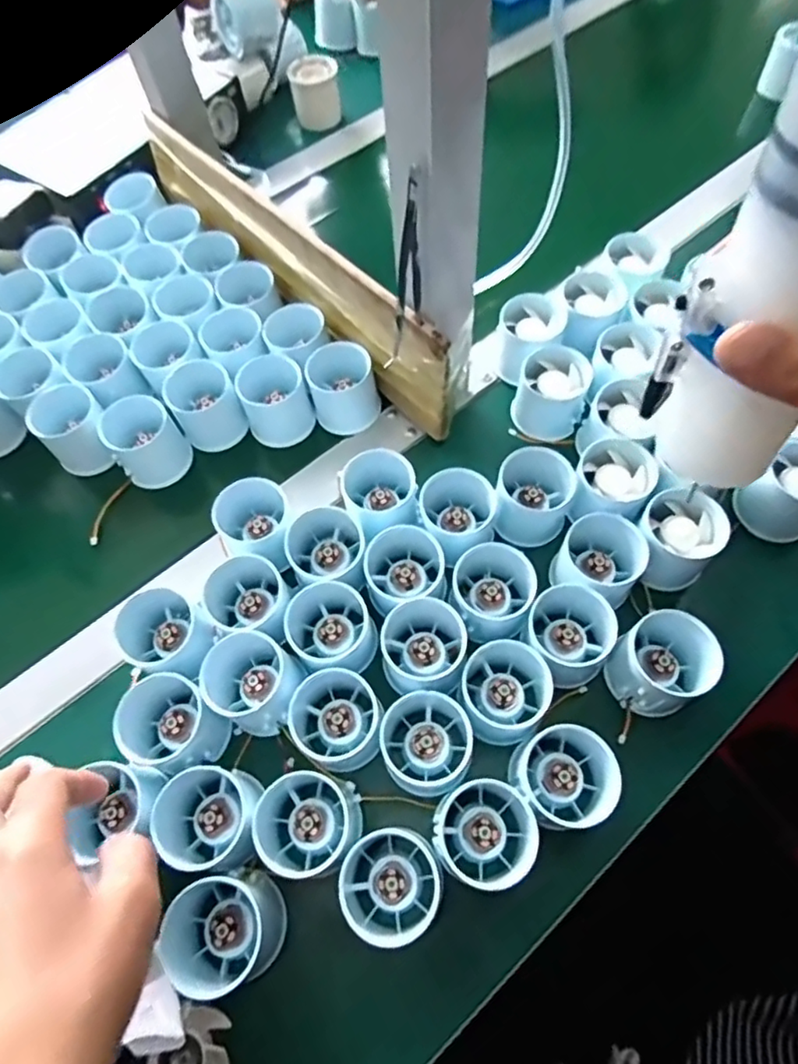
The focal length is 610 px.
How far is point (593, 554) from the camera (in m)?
0.38
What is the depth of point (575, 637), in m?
0.36
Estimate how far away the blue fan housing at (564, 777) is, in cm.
34.8
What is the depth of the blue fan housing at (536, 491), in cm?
42.9
